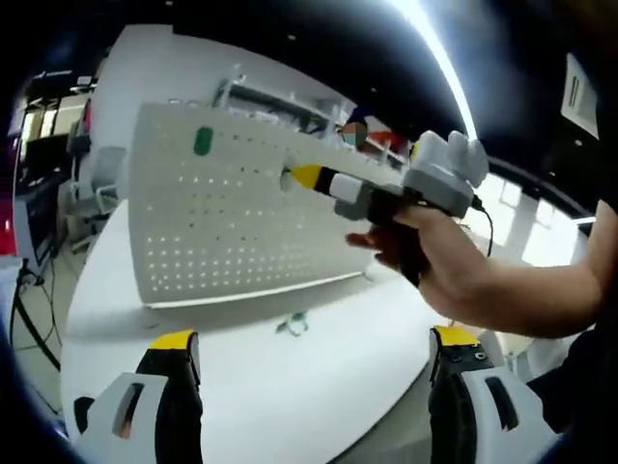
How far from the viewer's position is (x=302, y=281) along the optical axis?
54.9 centimetres

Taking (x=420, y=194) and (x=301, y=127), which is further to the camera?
(x=301, y=127)

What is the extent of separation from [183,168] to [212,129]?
76 mm

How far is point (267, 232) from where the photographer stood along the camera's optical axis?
412 millimetres

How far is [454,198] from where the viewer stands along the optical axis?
13.3cm

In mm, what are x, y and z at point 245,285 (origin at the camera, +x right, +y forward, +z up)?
(-148, 433, -108)

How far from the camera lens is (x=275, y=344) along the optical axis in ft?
1.136

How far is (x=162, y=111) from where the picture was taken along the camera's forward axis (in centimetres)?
19.6

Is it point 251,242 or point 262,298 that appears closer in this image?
point 251,242

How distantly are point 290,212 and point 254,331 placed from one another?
0.253m

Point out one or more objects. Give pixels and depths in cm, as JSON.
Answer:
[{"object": "white pegboard mounting plate", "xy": [223, 232], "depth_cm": 35.0}, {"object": "loose green hook", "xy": [293, 323], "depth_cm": 41.3}, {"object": "round white table", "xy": [291, 396], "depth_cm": 24.8}]

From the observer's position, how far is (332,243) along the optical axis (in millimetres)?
556

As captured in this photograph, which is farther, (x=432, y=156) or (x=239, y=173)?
(x=239, y=173)

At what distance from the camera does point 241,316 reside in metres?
0.387

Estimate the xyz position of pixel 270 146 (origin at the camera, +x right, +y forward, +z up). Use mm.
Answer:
(-73, 334, 160)

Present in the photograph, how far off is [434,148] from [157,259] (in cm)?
41.6

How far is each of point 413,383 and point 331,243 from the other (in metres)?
0.408

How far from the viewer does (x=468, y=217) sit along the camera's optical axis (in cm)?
402.5
